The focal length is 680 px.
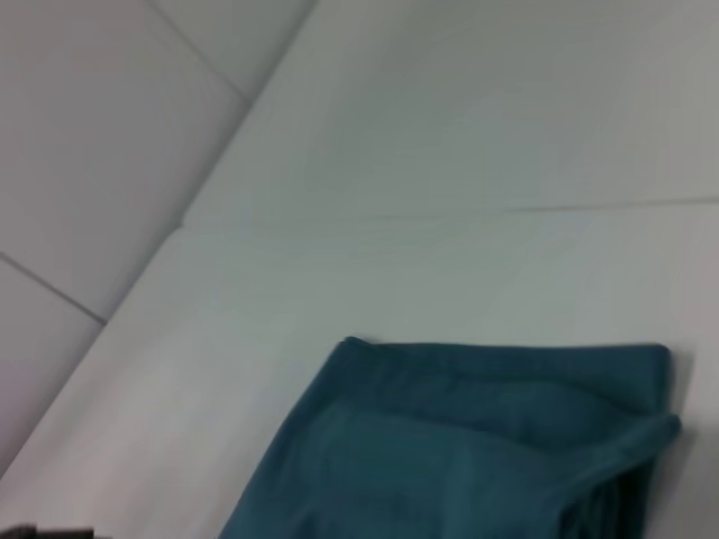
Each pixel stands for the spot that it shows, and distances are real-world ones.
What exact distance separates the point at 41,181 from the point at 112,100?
5.63 inches

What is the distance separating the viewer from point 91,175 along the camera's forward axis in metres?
0.879

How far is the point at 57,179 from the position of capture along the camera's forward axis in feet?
2.798

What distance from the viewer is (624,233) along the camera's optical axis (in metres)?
0.442

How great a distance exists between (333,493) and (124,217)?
592 millimetres

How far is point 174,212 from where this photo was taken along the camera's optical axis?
0.950m

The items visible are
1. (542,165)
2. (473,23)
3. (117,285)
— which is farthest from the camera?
(117,285)

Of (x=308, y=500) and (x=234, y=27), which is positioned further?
(x=234, y=27)

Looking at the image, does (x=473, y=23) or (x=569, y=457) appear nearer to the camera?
(x=569, y=457)

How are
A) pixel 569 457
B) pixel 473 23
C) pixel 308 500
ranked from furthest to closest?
pixel 473 23 → pixel 308 500 → pixel 569 457

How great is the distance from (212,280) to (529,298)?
0.418 meters

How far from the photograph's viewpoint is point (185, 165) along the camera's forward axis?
965 mm

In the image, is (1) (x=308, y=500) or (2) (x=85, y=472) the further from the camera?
(2) (x=85, y=472)

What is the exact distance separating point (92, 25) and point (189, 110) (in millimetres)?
160

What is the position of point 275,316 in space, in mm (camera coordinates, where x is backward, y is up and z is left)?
(-640, -41, 85)

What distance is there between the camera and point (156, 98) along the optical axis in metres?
0.935

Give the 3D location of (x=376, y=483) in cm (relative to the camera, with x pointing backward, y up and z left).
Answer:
(-42.3, -13.1, -0.6)

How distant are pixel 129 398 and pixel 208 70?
19.66 inches

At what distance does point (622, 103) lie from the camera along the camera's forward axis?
0.514 m

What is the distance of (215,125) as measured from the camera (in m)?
0.995

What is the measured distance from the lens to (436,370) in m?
0.471

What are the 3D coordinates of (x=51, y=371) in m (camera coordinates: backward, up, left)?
(-0.851, -0.122, 0.390)

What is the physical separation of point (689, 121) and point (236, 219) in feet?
1.708
